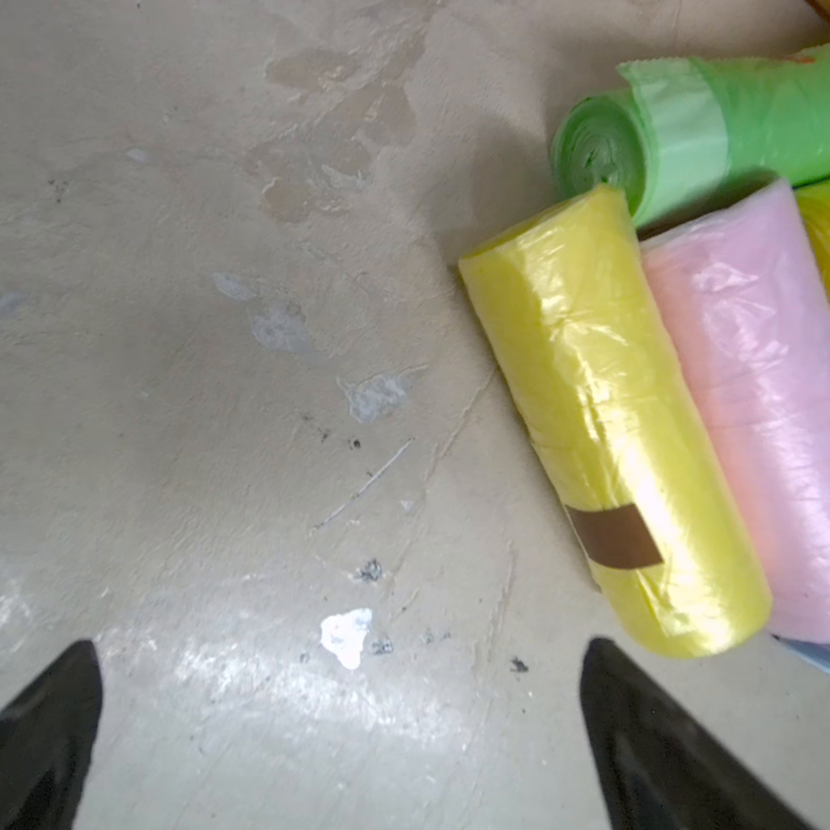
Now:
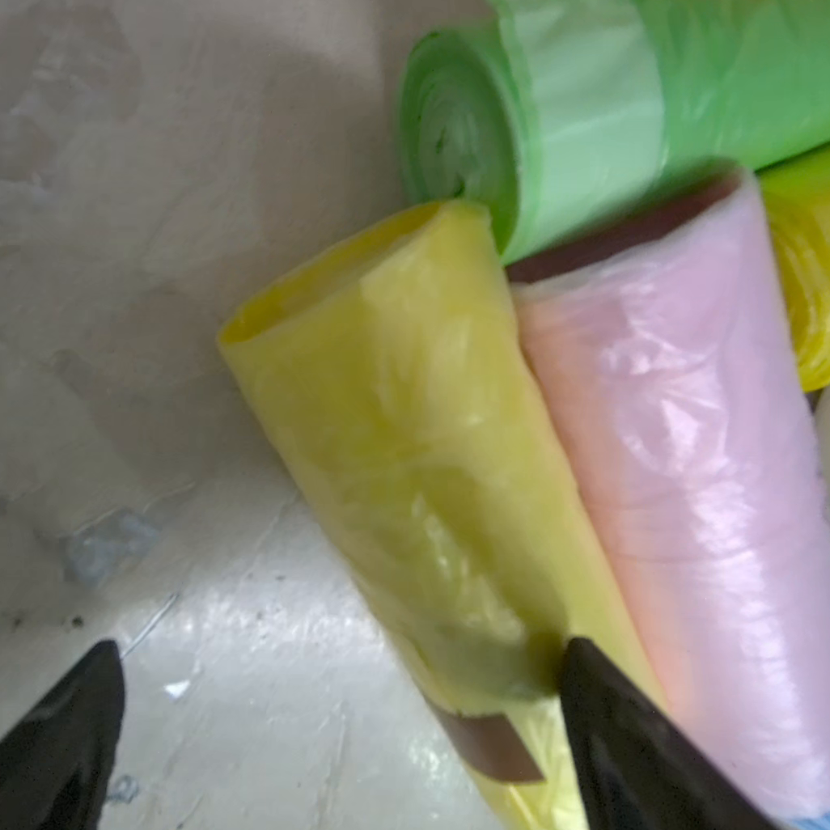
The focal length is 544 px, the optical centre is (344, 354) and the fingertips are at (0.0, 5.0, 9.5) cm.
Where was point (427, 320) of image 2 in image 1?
[593, 241]
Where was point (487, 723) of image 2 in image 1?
[622, 514]
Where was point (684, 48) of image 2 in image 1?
[737, 105]
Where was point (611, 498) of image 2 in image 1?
[704, 381]
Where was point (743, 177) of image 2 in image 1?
[779, 177]
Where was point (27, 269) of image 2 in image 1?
[350, 223]
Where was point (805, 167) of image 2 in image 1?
[827, 183]
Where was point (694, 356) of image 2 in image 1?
[752, 276]
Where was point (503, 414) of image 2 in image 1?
[632, 303]
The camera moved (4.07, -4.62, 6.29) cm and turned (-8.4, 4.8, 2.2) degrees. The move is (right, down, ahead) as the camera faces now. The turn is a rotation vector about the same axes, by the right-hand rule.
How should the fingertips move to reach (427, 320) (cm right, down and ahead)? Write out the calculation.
Match in image 1: (593, 241)
Lens distortion: small
Corrected for the turn = (593, 241) rotated by (8.4, -4.8, -2.2) degrees = (543, 151)
Parallax in y = 151 - 320 = -169 px
Pixels from centre = 151 - 354 = -203 px
Depth = (focal length × move down - pixels from centre × move ahead) / parallax = (544 × (-4.62) - (-203) × 6.29) / (-169) = (-2513.28 - (-1276.87)) / (-169) = -1236.41 / (-169) = 7.3 cm
Right of the camera = (x - centre x) × depth / focal length = (427 - 344) × 7.3 / 544 = 1.1 cm
Down from the camera = (y - centre y) × depth / focal length = (320 - 354) × 7.3 / 544 = -0.5 cm
Offset = (right, down, depth) - fingertips = (1.1, -0.5, 7.3) - (0.0, 5.0, 9.5) = (1.1, -5.5, -2.2) cm
Is that point where the fingertips would close? no
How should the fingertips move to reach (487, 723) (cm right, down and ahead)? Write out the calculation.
Match in image 1: (622, 514)
Lens distortion: small
Corrected for the turn = (622, 514) rotated by (8.4, -4.8, -2.2) degrees = (564, 417)
Parallax in y = 417 - 723 = -306 px
Pixels from centre = 417 - 354 = 63 px
Depth = (focal length × move down - pixels from centre × move ahead) / parallax = (544 × (-4.62) - 63 × 6.29) / (-306) = (-2513.28 - 396.27) / (-306) = -2909.55 / (-306) = 9.5 cm
Right of the camera ≈ 2.5 cm
Down from the camera ≈ 6.1 cm
Offset = (right, down, depth) - fingertips = (2.5, 6.1, 9.5) - (0.0, 5.0, 9.5) = (2.5, 1.1, 0.0) cm
Is that point where the fingertips would close? maybe
